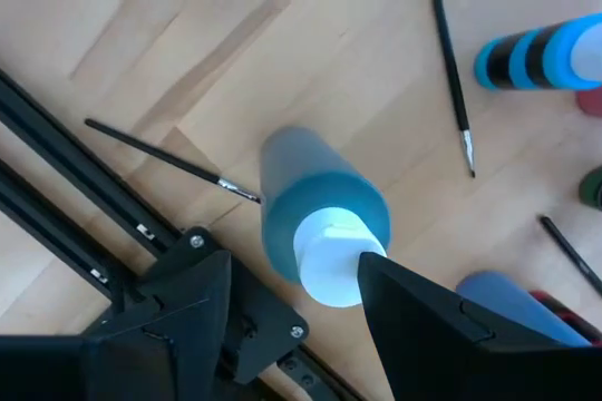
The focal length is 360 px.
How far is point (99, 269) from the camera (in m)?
0.272
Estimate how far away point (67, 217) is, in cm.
27.7
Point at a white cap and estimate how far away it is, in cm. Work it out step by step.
Location: (593, 51)
Edge pixels: (592, 27), (592, 80)
Span in pixels = 80 − 27 = 53 px
True span ≈ 2.3 cm
Distance = focal length × true span / span in pixels = 360 × 2.3 / 53 = 15.6 cm
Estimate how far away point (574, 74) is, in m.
0.170
